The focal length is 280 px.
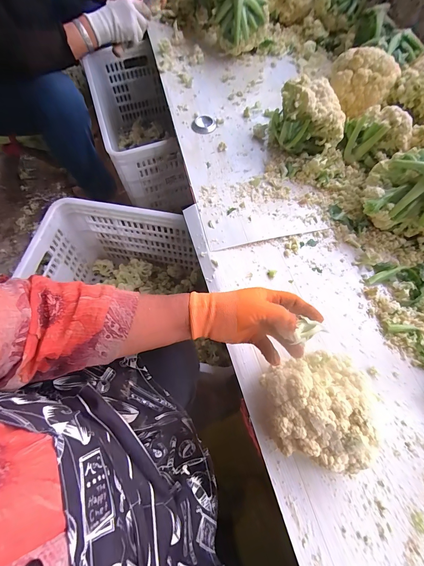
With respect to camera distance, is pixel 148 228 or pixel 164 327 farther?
pixel 148 228

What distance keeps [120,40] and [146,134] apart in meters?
0.452

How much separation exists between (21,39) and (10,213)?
22.99 inches

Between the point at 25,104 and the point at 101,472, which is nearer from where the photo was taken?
the point at 101,472

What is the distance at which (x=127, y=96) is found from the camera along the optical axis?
3.525 ft

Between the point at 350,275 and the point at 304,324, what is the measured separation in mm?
259

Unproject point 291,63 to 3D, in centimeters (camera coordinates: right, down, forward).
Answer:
(23.8, -65.8, 84.4)

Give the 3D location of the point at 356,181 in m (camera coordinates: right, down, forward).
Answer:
(0.329, -0.230, 0.640)

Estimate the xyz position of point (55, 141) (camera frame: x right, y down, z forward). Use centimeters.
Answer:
(-43.9, -39.8, 79.0)

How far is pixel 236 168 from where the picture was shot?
2.195 feet

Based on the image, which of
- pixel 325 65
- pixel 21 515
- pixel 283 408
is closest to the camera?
pixel 21 515

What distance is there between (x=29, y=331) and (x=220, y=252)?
1.217 feet

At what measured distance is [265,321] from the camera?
35.1cm

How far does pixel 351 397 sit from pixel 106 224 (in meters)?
0.680

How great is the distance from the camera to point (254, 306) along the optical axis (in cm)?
35.2

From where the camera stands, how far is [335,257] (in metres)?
0.579

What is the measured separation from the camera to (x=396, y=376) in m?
0.477

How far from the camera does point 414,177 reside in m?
0.510

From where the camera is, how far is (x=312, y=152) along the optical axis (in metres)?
0.661

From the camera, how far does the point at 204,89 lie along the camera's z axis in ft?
2.558

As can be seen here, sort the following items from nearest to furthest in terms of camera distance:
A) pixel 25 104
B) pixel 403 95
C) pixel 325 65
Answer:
pixel 403 95
pixel 25 104
pixel 325 65

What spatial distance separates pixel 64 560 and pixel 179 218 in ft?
2.009

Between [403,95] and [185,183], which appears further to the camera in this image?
[185,183]
